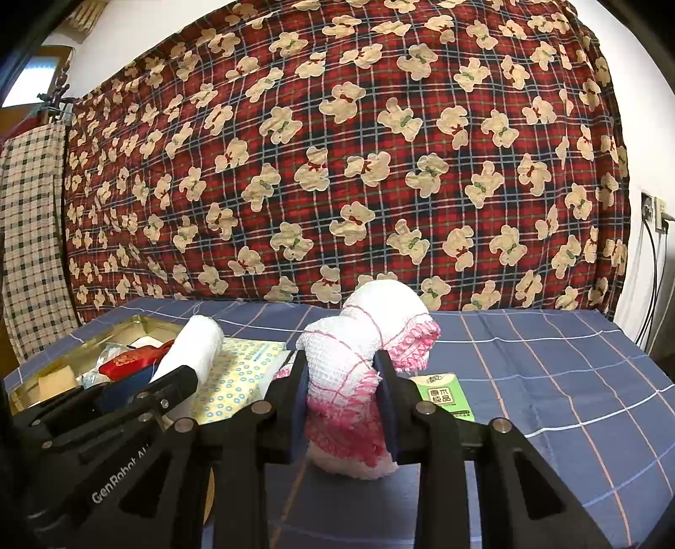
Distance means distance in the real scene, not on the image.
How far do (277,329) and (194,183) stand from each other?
1.074 feet

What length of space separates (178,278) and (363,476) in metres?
0.56

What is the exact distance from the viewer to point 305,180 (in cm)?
39.5

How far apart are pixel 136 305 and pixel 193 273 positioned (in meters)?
0.22

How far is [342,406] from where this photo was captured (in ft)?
0.28

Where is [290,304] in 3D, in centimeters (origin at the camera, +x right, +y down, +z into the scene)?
(-9.6, 2.5, 48.5)

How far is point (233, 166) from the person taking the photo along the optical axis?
39.5cm

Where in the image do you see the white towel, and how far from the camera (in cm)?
(194, 351), 15.0 cm

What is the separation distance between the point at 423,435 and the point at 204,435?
67mm

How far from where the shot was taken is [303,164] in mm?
384

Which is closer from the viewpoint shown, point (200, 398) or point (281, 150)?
point (200, 398)

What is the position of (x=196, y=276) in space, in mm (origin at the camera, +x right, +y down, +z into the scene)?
(-313, -31, 502)

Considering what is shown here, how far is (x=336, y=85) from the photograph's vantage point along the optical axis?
32.3 centimetres

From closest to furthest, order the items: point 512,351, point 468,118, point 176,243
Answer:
1. point 512,351
2. point 468,118
3. point 176,243

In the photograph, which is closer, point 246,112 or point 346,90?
point 346,90

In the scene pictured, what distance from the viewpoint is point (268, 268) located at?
1.527 ft

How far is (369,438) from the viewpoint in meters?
0.09

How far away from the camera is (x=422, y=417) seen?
70mm

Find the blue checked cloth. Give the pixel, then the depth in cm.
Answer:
[548,380], 22.2 cm
